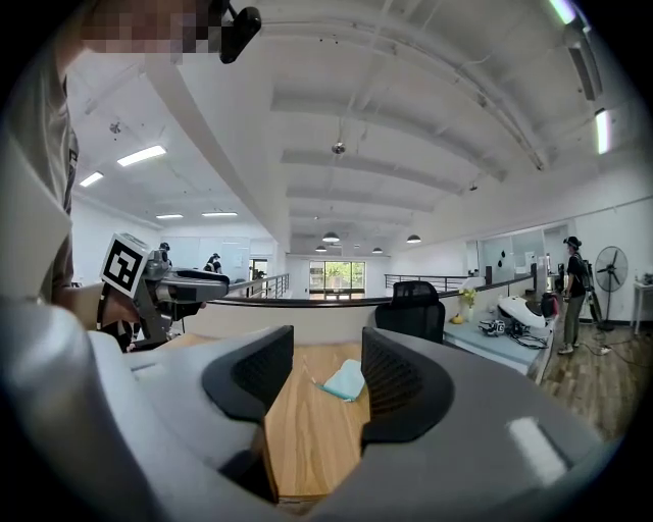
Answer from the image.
[request] Depth reading at the point at (400, 158)?
[A] 14.27 m [B] 6.64 m [C] 1.43 m [D] 3.09 m
[reply] [D]
[request] Looking at this photo, would you say the point at (310, 202) is nearer to the camera than the pouch near (345, 379)?
[A] No [B] Yes
[reply] [A]
[request] How far is it from the point at (307, 190) over to the pouch near (345, 379)?
[A] 2.81 m [B] 14.68 m [C] 8.46 m [D] 4.88 m
[reply] [D]
[request] Depth of the point at (314, 192) from the viewer?
[A] 7.02 m [B] 4.66 m
[reply] [B]
[request] The point at (461, 190) — depth?
[A] 5.95 m [B] 2.61 m [C] 8.99 m [D] 3.94 m
[reply] [D]
